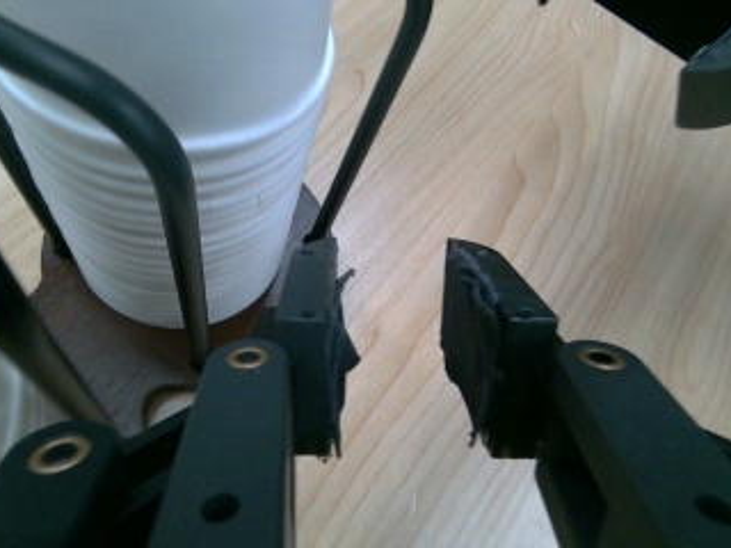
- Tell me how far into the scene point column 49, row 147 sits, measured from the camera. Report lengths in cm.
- around 9.8 centimeters
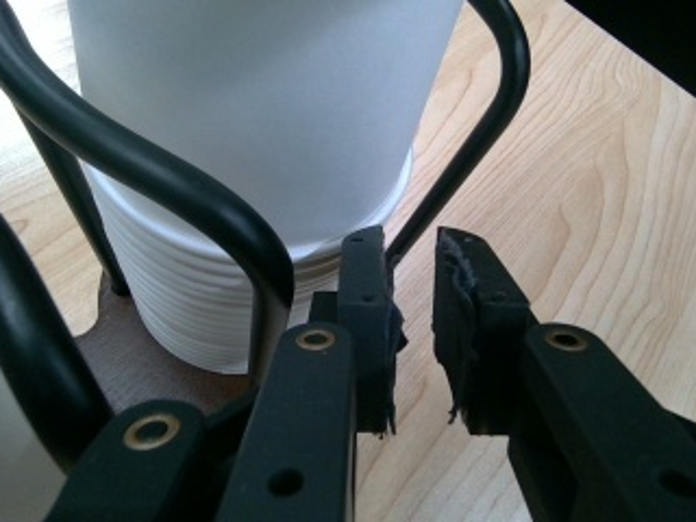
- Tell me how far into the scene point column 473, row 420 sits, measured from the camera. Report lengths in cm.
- around 7.8 centimeters
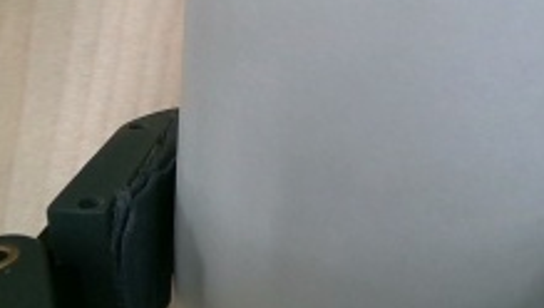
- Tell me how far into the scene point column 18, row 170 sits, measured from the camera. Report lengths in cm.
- around 15.0 centimeters
